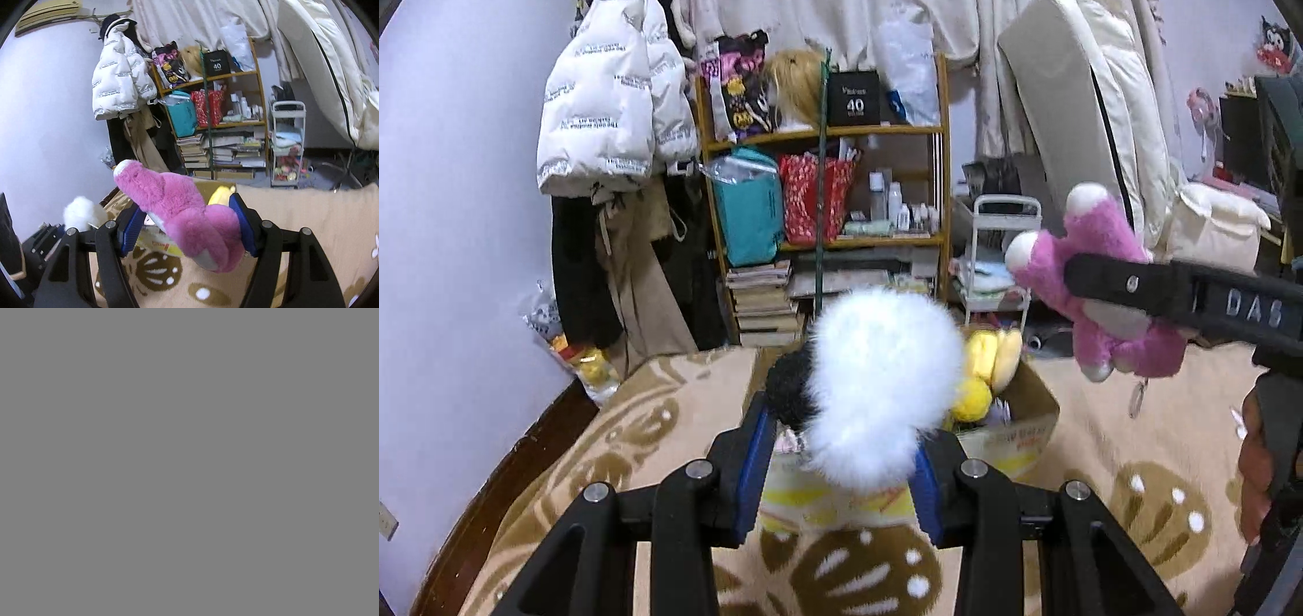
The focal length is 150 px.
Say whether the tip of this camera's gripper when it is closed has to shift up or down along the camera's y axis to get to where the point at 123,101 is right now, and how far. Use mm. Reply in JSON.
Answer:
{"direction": "up", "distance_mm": 361}

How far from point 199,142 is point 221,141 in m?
0.161

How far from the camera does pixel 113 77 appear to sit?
69.9 cm

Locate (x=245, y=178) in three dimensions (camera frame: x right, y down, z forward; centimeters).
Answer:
(43.7, 16.5, 107.2)

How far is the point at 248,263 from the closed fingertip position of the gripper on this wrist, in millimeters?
238

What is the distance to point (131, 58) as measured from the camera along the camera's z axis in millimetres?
777

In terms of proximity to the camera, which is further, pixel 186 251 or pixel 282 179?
pixel 282 179

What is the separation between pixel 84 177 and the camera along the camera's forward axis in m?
1.020

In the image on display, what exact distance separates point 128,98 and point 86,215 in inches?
31.41

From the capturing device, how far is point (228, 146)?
40.80 inches

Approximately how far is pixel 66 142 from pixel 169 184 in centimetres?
125.9

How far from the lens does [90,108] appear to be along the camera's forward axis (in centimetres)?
103.0

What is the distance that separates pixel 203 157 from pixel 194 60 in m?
0.720

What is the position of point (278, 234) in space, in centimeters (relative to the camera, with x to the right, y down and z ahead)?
(4.9, 4.2, 6.1)

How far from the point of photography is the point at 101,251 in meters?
0.049

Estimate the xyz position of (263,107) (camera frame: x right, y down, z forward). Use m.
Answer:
(0.450, -0.304, 0.769)

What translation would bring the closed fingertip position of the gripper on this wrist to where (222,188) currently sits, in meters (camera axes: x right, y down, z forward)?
(0.064, 0.024, 0.148)

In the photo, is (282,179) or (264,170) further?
(264,170)

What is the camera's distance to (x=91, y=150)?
42.10 inches

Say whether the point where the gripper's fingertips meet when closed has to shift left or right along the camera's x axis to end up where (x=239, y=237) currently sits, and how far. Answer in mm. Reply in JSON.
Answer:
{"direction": "right", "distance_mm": 31}

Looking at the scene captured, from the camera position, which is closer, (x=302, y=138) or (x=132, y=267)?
(x=132, y=267)

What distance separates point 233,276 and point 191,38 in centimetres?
131.7

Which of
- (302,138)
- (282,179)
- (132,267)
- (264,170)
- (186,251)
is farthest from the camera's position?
(264,170)

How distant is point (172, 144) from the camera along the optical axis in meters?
1.251

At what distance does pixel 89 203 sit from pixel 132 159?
1063mm

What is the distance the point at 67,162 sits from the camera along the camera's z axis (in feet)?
2.914

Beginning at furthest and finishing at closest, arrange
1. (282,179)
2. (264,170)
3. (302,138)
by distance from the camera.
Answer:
(264,170) > (282,179) > (302,138)
